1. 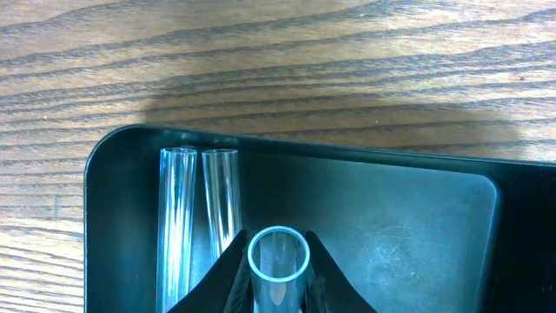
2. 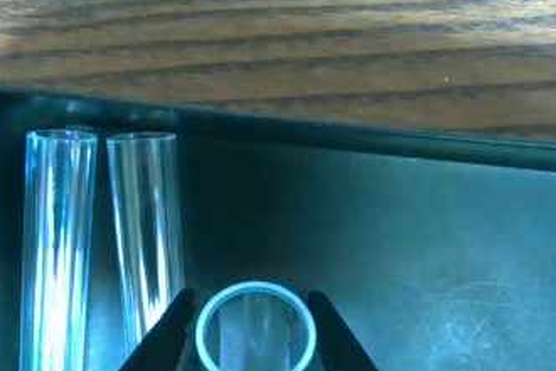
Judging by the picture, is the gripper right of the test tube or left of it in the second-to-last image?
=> right
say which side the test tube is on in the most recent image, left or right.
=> left
